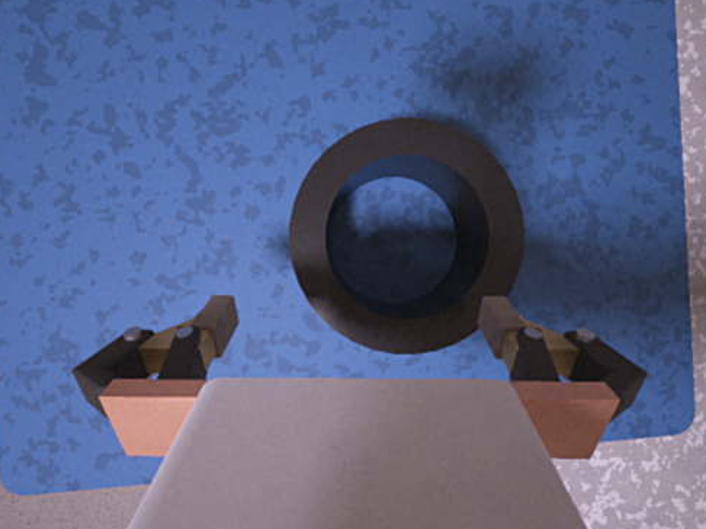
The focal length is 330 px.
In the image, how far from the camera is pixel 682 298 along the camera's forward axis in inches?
8.04

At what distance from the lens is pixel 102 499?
3.002ft

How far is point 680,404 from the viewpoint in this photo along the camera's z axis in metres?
0.207

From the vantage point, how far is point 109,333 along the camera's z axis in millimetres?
202

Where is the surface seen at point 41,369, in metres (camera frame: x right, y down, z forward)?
(-0.187, 0.063, 0.202)

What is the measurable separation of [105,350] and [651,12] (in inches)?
12.61

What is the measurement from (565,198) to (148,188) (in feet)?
0.822

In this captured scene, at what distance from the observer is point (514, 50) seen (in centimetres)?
19.6

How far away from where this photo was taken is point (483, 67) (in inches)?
7.75

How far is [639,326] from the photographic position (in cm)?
20.5

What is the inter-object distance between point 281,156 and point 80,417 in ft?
0.651

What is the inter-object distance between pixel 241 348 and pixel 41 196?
0.484 feet

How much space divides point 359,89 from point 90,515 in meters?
1.278

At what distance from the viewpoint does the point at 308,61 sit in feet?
0.642

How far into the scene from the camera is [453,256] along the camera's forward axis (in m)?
0.201

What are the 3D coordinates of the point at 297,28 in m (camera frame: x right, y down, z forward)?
(-0.033, -0.140, 0.195)

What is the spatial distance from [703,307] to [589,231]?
88 mm

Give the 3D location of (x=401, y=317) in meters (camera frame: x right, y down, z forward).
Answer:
(0.023, 0.025, 0.158)
